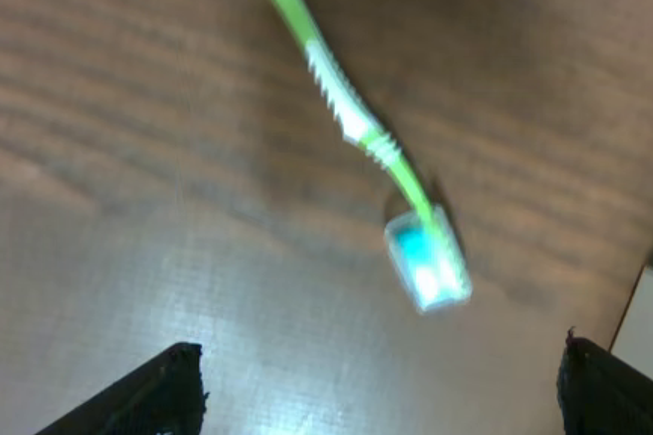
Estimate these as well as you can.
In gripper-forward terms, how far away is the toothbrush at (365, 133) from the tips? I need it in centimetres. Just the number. 10.5
